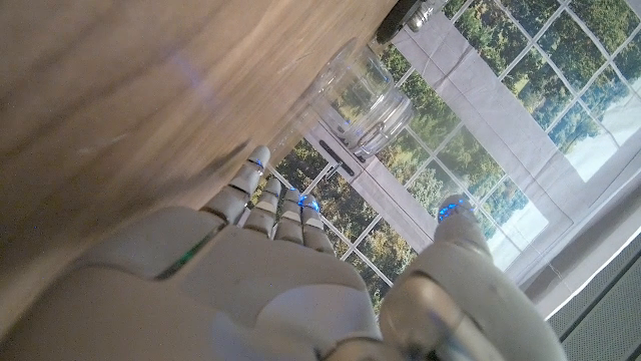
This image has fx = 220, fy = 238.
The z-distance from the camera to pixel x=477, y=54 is six hundred ten millimetres.
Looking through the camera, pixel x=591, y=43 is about six hundred twenty-six millimetres away.
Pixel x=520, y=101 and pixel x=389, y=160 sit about three hundred ninety-nine millimetres from each other.
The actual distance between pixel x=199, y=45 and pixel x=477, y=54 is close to seven hundred sixty-nine millimetres.
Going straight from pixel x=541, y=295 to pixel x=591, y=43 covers six hundred seventy-seven millimetres.
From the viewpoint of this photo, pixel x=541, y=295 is six hundred seventy-five millimetres away.
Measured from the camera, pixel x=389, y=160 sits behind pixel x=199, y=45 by five hundred fifty-seven millimetres.
